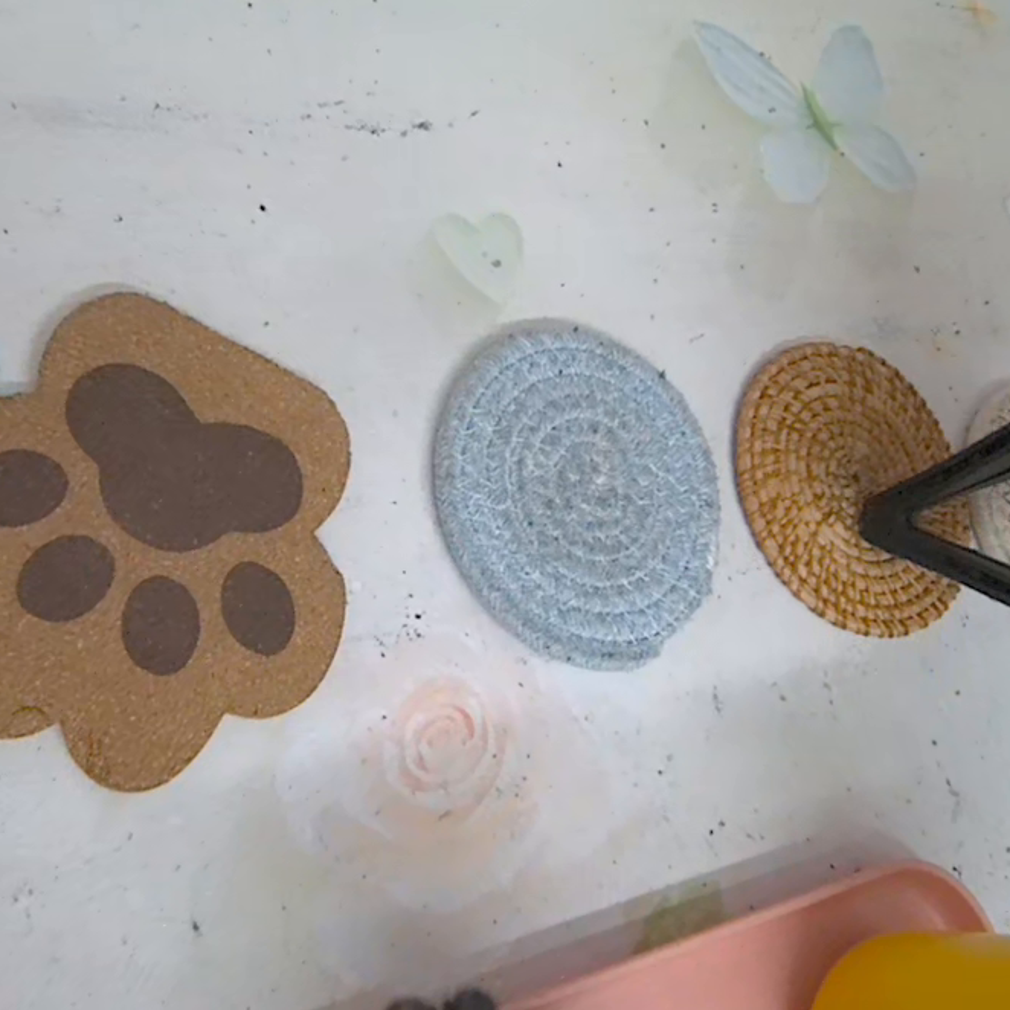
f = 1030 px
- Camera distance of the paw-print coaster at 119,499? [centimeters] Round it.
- Roughly 28 cm.
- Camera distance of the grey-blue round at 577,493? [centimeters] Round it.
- Roughly 33 cm.
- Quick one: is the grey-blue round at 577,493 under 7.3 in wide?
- Yes.
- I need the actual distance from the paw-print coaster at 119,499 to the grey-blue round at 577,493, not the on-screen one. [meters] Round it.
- Close to 0.14 m.
